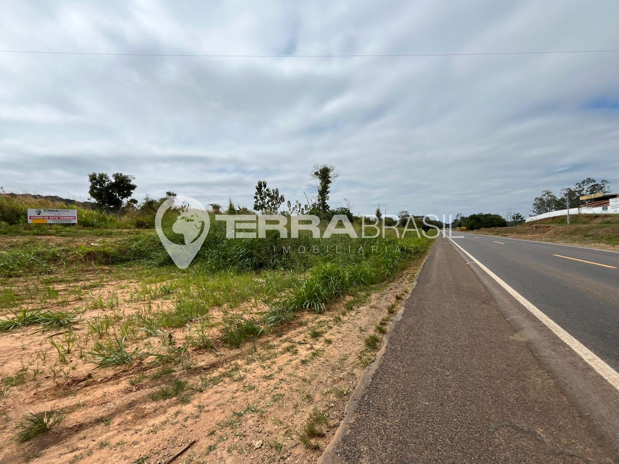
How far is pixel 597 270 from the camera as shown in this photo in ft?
23.1

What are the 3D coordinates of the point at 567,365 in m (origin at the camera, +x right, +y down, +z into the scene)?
(2.41, 1.24, 2.48)

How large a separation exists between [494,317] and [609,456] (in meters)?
2.54

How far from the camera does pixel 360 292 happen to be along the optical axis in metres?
5.86

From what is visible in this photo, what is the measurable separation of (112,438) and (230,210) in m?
10.7

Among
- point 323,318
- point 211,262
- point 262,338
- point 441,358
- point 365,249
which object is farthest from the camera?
point 365,249

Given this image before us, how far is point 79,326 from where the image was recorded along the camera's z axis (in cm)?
363

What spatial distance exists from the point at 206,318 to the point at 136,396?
1.69m

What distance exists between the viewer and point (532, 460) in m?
1.52

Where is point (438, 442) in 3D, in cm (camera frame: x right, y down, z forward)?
(81, 132, 167)

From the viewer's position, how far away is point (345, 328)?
12.6 ft

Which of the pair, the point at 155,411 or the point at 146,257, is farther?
the point at 146,257

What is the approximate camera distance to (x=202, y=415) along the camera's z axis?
6.64 ft

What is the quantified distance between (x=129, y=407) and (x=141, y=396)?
14 centimetres

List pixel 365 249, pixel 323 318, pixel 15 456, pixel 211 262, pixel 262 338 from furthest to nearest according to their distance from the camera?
1. pixel 365 249
2. pixel 211 262
3. pixel 323 318
4. pixel 262 338
5. pixel 15 456

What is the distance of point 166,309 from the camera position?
4434 mm

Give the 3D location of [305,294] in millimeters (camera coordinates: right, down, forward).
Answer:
(-82, 1148, 4914)

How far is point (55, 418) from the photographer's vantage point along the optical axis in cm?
198

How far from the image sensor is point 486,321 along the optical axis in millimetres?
3738

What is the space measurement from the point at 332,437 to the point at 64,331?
11.7 ft

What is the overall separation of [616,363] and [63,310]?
698cm

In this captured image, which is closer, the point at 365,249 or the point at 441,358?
the point at 441,358
